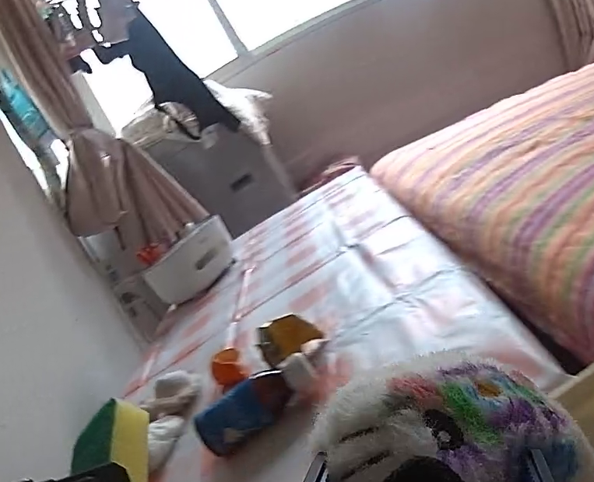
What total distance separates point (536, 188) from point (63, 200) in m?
1.28

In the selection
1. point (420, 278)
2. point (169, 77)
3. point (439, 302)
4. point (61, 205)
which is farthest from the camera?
point (169, 77)

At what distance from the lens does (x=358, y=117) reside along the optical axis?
234.9 centimetres

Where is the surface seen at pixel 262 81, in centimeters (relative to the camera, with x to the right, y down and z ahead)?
(-20.2, -79.2, 229.3)

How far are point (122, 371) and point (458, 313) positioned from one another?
0.99 m

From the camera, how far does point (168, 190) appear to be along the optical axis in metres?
1.48

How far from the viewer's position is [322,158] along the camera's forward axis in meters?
2.39

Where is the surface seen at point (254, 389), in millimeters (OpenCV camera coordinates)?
(-37, 119, 382)

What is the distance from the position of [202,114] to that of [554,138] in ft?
3.92

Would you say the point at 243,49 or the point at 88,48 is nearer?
the point at 88,48

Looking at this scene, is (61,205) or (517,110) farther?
(61,205)

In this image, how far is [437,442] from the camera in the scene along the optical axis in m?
0.10

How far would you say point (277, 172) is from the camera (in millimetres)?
1868

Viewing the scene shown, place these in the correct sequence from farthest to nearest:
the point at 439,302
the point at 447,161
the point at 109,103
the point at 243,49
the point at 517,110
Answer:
the point at 243,49 > the point at 109,103 > the point at 517,110 > the point at 447,161 > the point at 439,302

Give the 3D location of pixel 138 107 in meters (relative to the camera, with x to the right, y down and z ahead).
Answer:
(-0.673, -0.568, 1.871)

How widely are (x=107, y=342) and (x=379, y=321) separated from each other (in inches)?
36.67

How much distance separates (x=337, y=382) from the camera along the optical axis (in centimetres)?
38.6

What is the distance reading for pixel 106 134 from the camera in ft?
4.52

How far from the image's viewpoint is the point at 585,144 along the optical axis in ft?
1.78

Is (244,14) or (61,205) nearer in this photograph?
(61,205)

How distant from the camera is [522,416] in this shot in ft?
0.34

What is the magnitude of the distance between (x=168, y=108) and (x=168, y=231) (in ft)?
1.40

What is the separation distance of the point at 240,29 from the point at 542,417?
245.1cm
